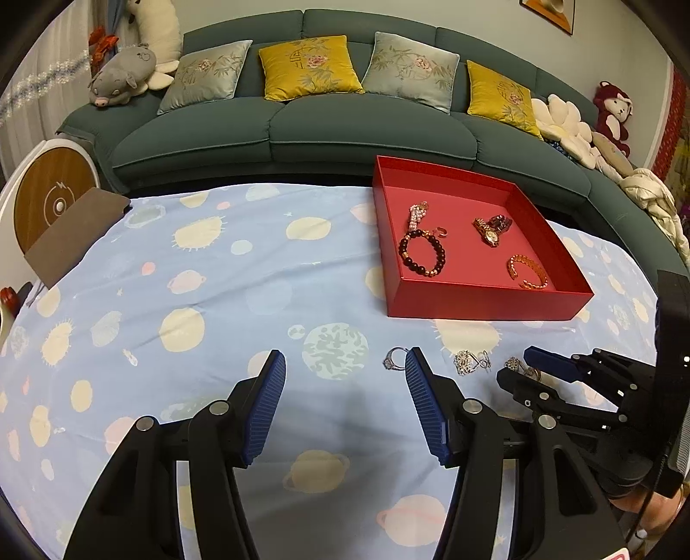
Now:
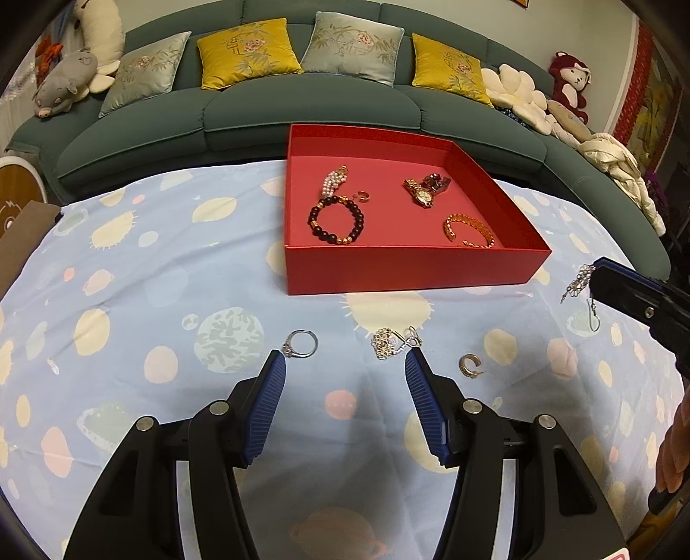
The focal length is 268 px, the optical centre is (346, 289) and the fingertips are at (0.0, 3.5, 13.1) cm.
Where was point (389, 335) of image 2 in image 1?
[468, 356]
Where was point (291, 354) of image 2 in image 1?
[391, 367]
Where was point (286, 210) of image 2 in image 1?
[383, 240]
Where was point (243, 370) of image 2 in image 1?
[349, 378]
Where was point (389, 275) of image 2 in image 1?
[472, 308]
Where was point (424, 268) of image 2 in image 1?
[498, 303]
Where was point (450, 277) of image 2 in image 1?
[513, 311]
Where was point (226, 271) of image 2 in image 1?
[329, 289]
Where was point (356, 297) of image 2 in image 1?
[443, 323]
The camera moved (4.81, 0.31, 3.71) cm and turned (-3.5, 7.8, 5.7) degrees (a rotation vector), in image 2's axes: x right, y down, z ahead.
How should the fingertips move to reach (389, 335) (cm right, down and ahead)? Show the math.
In image 1: (468, 356)
Lens distortion: too large to triangulate
Depth ≈ 18.4 cm
Right of the camera = (x - centre x) * depth / focal length = (389 - 346) * 18.4 / 268 = 3.0 cm
Down from the camera = (y - centre y) * depth / focal length = (335 - 289) * 18.4 / 268 = 3.2 cm
Offset = (right, down, depth) - fingertips = (3.0, 3.2, 18.4) - (0.0, 3.5, 13.1) = (3.0, -0.3, 5.3) cm
If I closed now, would that point be between the fingertips? no
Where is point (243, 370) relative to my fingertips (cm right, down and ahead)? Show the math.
In image 1: (349, 378)
Lens distortion: too large to triangulate
Depth ≈ 15.6 cm
Right of the camera ≈ -6.6 cm
Down from the camera ≈ 5.1 cm
Offset = (right, down, depth) - fingertips = (-6.6, 5.1, 15.6) - (0.0, 3.5, 13.1) = (-6.6, 1.6, 2.5) cm
If I closed now, would that point be between the fingertips? no
